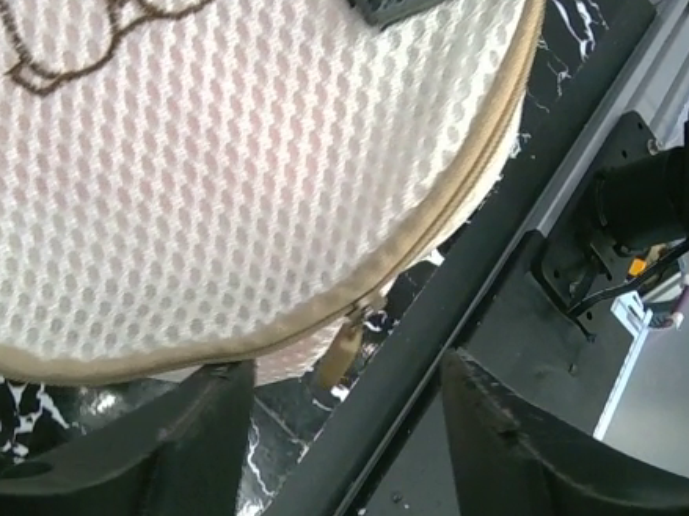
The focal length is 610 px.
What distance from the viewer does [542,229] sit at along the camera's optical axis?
16.50 inches

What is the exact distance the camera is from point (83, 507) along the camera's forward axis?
0.182 feet

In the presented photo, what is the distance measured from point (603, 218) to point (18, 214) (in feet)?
1.31

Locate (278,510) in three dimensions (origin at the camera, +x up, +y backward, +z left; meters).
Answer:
(-0.121, -0.288, 0.031)

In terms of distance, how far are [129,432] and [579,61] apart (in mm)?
493

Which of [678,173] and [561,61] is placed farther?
[561,61]

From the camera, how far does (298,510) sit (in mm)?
294

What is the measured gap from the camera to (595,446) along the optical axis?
88mm

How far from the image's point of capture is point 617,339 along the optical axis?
17.15 inches

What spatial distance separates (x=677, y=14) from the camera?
0.59m

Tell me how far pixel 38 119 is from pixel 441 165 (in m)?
0.08

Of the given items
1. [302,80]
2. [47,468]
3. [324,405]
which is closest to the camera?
[47,468]

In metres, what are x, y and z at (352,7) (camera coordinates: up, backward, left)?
(0.048, -0.119, -0.002)

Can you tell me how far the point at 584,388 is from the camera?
0.41m

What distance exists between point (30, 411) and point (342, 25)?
206mm

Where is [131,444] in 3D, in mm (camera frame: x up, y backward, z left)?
(-26, -85, 30)

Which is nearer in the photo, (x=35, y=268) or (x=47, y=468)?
(x=47, y=468)

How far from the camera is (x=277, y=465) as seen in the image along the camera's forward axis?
29.1cm

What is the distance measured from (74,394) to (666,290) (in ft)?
1.42

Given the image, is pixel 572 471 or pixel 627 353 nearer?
pixel 572 471

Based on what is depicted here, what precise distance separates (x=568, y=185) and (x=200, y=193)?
14.66 inches

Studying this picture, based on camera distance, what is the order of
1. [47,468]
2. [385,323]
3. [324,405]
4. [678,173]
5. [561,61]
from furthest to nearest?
[561,61] → [678,173] → [385,323] → [324,405] → [47,468]

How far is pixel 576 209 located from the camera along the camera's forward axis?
433mm
